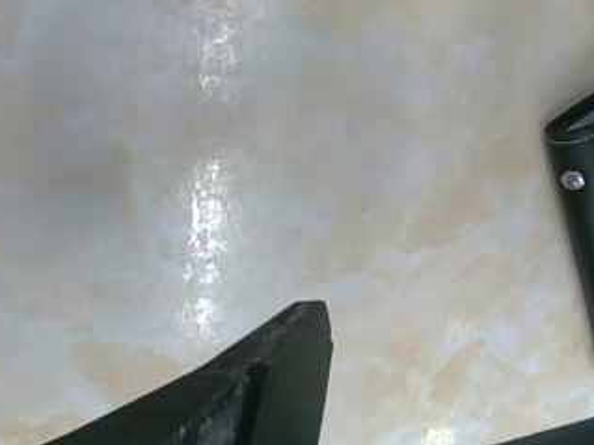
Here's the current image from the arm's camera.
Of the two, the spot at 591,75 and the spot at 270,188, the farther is the spot at 591,75.
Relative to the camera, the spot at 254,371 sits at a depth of 10.9 cm.
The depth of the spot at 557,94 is 22.9 cm.
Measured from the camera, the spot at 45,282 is 17.8 cm away.
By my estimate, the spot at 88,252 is 18.0 cm from the camera.
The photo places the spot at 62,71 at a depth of 16.7 cm.
